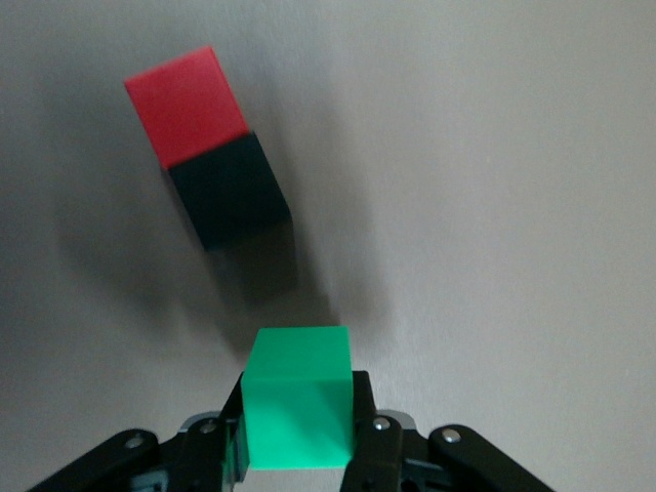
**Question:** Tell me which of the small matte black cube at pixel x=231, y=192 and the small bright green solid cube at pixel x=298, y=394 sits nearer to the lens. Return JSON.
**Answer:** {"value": "small bright green solid cube"}

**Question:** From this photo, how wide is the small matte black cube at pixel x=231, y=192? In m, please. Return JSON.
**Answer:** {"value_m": 0.034}

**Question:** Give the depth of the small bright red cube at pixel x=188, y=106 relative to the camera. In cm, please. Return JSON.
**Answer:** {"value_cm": 13.6}

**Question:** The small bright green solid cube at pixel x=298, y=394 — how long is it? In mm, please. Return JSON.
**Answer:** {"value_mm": 50}

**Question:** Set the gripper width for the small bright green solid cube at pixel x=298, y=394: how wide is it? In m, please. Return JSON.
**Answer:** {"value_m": 0.034}

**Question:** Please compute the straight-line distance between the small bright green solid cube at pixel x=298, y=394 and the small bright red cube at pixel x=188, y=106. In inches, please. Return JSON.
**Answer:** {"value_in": 4.1}

